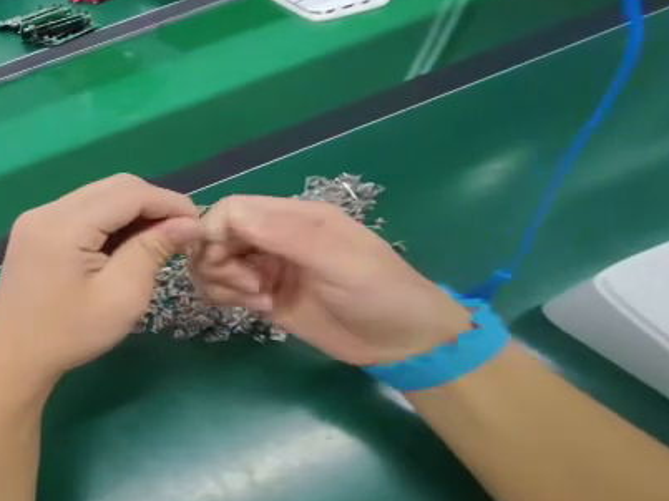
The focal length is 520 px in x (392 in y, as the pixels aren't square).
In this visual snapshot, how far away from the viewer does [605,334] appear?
1.286ft

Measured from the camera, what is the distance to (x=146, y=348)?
0.387m

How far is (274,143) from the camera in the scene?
523 mm

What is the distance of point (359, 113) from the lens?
0.574 metres
